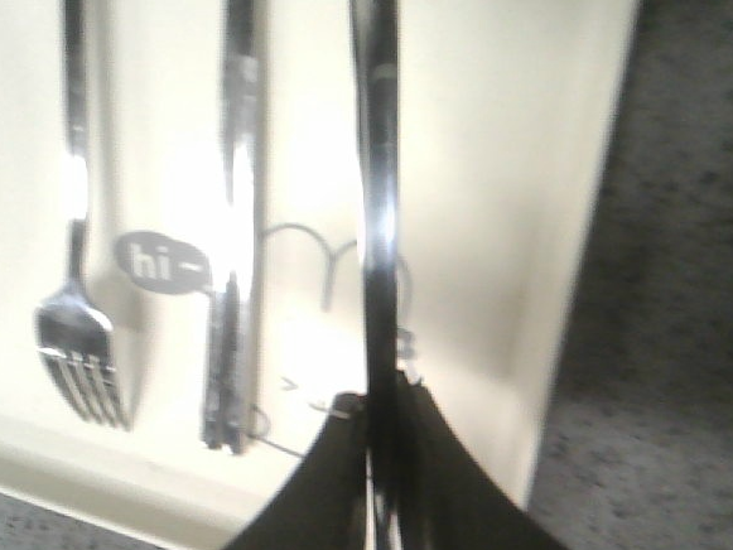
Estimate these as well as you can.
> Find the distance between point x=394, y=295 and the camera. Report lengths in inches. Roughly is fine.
Roughly 4 inches.
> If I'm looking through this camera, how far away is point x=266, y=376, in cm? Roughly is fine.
Roughly 19 centimetres.
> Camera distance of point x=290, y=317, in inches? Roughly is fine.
Roughly 7 inches.
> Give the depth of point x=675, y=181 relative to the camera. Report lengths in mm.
Roughly 153 millimetres.
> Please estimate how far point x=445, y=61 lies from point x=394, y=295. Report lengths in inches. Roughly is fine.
Roughly 3 inches.
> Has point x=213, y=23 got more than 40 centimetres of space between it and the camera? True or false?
False.
